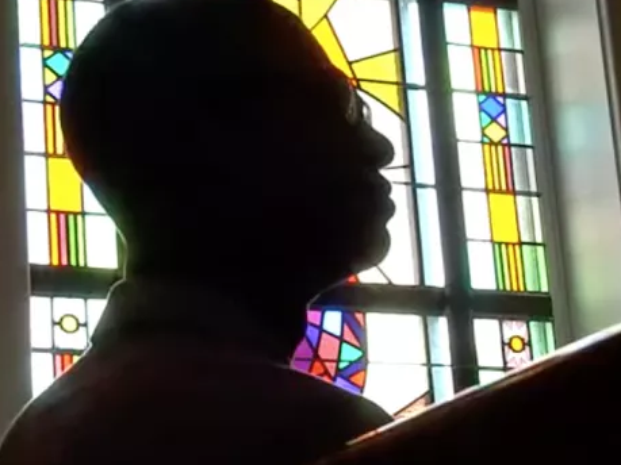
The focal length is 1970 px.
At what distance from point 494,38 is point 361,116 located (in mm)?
3381

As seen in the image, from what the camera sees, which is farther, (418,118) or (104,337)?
(418,118)

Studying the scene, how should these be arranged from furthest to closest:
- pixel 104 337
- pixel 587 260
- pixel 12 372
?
1. pixel 587 260
2. pixel 12 372
3. pixel 104 337

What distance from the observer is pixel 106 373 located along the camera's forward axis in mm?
862

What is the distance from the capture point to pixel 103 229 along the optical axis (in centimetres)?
365

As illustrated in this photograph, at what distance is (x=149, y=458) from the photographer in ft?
2.54

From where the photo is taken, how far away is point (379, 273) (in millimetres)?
3955

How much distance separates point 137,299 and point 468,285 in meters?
3.09

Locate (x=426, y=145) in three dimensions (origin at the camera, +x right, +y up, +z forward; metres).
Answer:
(0.24, 0.18, 4.12)

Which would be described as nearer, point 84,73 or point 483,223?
point 84,73

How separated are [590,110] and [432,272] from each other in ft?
1.54

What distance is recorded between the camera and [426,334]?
13.0ft

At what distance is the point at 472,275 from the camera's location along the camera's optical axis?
4.03 m

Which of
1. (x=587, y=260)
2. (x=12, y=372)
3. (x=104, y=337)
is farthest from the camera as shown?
(x=587, y=260)

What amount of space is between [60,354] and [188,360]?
104 inches

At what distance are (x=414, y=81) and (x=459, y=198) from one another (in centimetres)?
28

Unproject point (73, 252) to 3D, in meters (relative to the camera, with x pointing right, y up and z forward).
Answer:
(-0.43, -0.04, 3.59)

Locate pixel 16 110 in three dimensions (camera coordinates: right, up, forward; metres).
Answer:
(-0.51, 0.21, 3.42)

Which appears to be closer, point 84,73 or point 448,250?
point 84,73

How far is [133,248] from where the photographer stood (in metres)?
0.97

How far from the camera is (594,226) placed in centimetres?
399

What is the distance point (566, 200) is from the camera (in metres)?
4.08

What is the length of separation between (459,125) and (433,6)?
27 cm
